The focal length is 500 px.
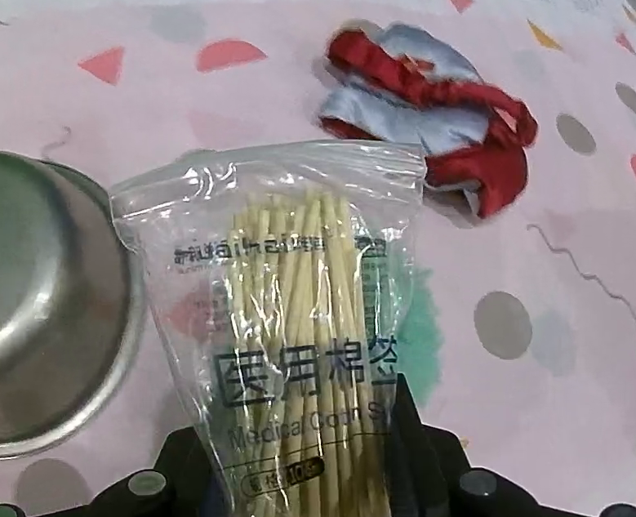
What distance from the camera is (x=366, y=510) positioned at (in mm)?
101

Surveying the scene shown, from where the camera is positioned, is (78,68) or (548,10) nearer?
(78,68)

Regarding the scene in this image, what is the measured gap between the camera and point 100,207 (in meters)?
0.19

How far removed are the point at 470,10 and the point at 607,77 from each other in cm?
12.6

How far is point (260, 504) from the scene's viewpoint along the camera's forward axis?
0.10 m

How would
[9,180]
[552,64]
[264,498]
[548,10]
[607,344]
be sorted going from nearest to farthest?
1. [264,498]
2. [9,180]
3. [607,344]
4. [552,64]
5. [548,10]

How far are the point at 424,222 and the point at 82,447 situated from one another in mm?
177

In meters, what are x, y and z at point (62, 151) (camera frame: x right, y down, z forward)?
(-0.117, -0.049, 0.207)

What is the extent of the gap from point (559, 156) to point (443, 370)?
0.529ft

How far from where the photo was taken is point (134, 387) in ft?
0.57

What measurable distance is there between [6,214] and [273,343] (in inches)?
4.28

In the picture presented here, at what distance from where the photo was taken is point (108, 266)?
0.17 metres

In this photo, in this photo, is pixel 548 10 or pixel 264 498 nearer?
pixel 264 498

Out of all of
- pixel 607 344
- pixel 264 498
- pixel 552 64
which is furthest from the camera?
pixel 552 64

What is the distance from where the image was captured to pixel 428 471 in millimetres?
82

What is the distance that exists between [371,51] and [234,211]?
16.6 centimetres

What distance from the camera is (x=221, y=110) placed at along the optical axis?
0.23m

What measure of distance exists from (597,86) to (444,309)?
0.24 meters

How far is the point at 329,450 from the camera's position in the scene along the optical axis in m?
0.10

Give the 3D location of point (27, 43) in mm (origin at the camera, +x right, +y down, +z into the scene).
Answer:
(-160, -119, 226)

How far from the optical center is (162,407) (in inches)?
6.86

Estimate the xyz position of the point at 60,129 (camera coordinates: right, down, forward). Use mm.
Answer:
(-122, -61, 211)

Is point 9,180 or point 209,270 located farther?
point 9,180
